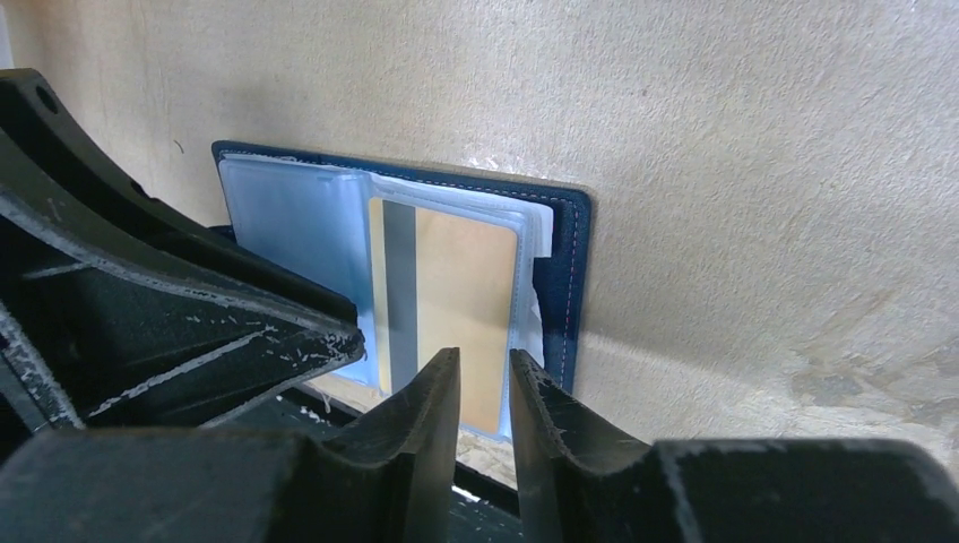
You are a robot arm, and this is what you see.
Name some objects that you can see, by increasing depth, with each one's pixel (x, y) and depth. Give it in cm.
blue wallet: [558, 279]; 15.3 cm
beige card: [441, 279]; 16.9 cm

